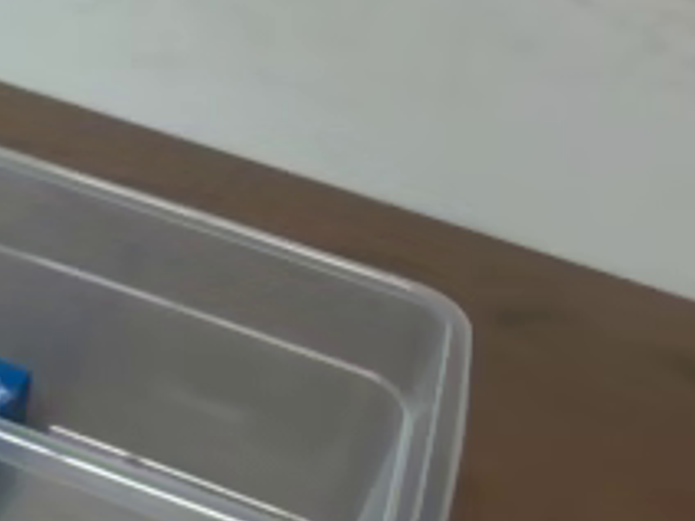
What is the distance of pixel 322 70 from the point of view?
60.8 centimetres

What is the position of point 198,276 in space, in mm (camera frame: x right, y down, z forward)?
(-48, 5, 335)

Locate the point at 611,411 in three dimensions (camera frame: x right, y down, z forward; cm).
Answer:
(11.4, 6.8, 49.7)

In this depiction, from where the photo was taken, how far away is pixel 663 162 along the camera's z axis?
0.59m

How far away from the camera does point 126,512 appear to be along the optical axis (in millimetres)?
227

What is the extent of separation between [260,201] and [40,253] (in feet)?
0.84

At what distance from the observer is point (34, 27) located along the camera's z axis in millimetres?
633

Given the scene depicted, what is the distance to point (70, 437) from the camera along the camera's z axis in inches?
14.51

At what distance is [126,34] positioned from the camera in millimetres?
623

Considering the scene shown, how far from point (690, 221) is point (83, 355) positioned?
1.209 ft

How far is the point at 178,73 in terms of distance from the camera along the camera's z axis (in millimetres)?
627

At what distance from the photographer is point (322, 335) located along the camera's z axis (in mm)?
334

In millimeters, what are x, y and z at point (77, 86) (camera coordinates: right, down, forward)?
(-168, -108, 644)

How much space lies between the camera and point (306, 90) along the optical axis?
61.5 centimetres
